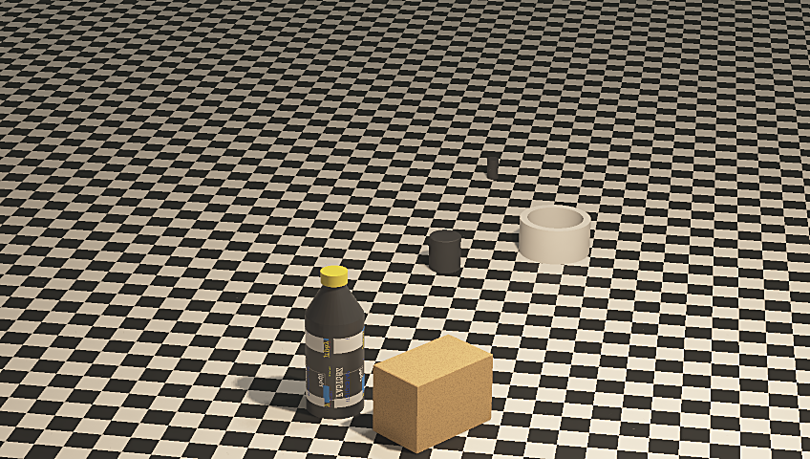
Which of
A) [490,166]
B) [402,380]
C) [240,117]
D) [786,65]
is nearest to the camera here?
[402,380]

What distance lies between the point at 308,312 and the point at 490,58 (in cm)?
138.4

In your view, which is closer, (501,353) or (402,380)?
(402,380)

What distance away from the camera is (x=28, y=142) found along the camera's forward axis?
9.385 ft

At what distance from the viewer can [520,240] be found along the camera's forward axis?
2.458 m

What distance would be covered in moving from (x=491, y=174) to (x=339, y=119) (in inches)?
14.33

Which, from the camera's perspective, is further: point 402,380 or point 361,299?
point 361,299

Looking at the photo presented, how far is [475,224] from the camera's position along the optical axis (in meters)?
2.557

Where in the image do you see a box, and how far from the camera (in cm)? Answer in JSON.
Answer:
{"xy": [432, 393], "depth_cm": 193.8}

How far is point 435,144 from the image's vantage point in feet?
9.392

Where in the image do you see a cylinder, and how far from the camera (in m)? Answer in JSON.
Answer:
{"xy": [444, 251], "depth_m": 2.383}

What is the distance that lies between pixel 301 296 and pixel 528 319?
29.5 centimetres

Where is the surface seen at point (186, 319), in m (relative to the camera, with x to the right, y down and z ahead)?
(-0.272, 0.113, 2.257)

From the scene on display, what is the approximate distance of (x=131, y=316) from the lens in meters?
2.264

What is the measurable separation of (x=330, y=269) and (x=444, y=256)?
1.368 feet

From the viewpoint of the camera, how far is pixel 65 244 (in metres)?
2.478

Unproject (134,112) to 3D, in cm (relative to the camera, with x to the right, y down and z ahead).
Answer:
(-44.8, -19.4, 299.9)

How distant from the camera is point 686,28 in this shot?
3.490 meters

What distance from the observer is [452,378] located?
6.410 feet
